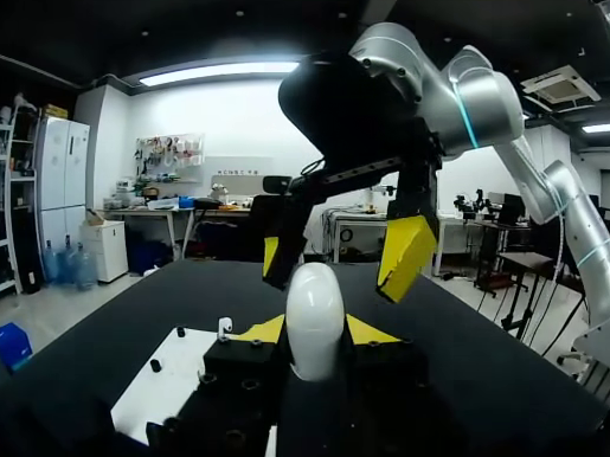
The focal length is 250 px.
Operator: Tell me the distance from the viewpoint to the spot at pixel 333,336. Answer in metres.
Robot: roughly 0.088 m
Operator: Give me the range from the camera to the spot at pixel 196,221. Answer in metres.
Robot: roughly 2.654 m
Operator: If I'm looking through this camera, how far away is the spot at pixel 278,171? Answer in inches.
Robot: roughly 120.2 in
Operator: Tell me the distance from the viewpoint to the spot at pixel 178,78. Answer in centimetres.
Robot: roughly 250.4 cm
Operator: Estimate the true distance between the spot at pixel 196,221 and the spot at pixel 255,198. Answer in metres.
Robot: roughly 1.041 m
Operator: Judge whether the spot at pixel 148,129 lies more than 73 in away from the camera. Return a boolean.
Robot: true
